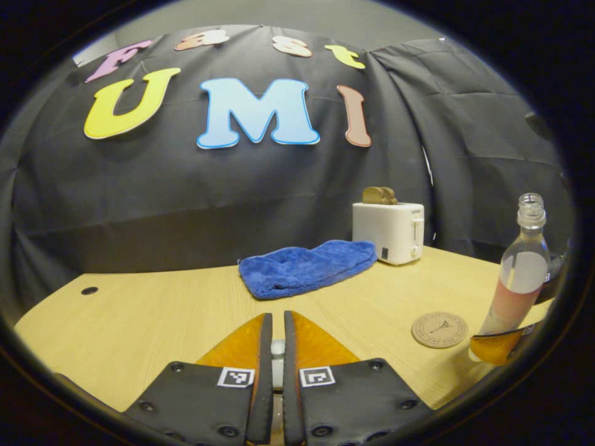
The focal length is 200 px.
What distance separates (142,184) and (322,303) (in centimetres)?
56.1

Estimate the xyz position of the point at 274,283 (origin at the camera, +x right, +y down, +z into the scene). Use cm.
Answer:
(-4.2, 13.3, 36.5)

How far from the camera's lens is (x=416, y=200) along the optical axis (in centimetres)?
70.9

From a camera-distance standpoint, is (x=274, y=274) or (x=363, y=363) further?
(x=274, y=274)

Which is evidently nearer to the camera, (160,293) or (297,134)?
(160,293)

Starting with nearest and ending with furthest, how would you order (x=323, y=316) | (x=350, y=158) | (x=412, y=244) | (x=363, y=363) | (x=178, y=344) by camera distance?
(x=363, y=363) → (x=178, y=344) → (x=323, y=316) → (x=412, y=244) → (x=350, y=158)

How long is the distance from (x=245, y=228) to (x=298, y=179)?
0.751ft

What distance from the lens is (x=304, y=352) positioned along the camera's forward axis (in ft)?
0.266

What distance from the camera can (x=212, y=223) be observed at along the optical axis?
0.506 metres

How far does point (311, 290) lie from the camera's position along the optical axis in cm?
38.2

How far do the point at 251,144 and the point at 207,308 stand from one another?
0.494m

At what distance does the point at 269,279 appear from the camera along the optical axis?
0.377 metres

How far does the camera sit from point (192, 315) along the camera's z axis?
0.915 ft

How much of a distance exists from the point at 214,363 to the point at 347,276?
393mm

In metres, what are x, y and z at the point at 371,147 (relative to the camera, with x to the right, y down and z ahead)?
(0.299, -0.338, 0.694)

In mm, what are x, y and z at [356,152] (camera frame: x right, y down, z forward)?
(220, -291, 665)

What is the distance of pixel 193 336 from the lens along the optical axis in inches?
8.71

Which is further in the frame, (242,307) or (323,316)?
(242,307)

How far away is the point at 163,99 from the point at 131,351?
0.743m

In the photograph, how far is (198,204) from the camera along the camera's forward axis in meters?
0.484

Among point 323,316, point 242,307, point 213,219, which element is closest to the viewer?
point 323,316

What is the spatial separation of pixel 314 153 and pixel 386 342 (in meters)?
0.587

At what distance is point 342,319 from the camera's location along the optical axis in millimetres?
273
